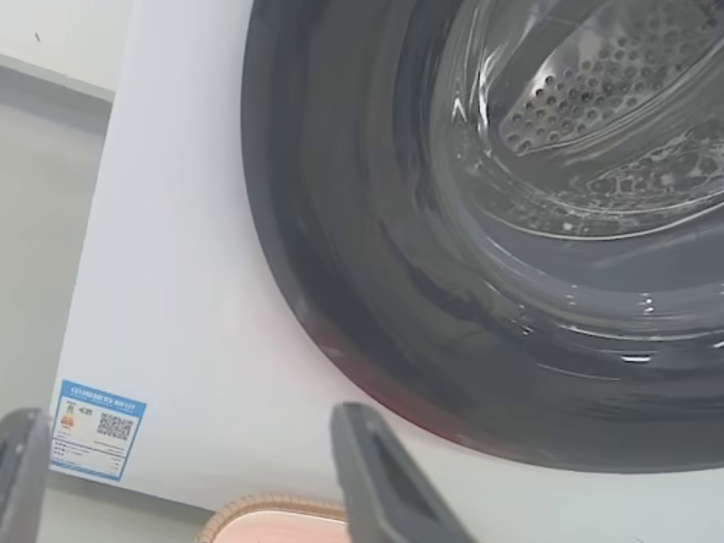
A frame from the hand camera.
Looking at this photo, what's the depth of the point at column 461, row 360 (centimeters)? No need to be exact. Approximately 46 cm.
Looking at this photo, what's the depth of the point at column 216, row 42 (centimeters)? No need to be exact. Approximately 37 cm.
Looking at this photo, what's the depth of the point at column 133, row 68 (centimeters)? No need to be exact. Approximately 37 cm.
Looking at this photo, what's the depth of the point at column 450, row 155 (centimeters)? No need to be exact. Approximately 43 cm.
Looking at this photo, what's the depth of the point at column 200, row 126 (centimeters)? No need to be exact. Approximately 39 cm.
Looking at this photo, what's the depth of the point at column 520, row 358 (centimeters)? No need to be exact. Approximately 47 cm.
